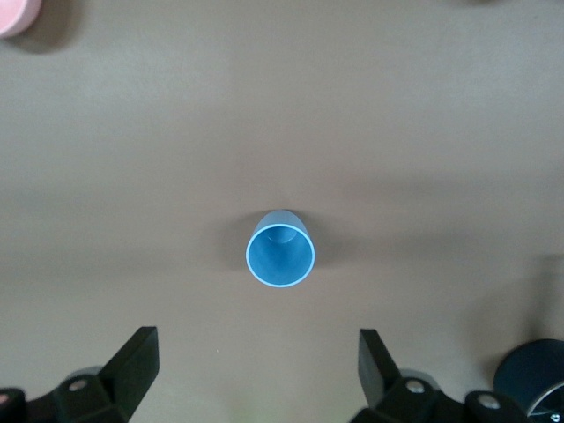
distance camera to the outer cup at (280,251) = 0.47 m
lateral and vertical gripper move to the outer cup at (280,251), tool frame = 0.01 m right / 0.03 m down
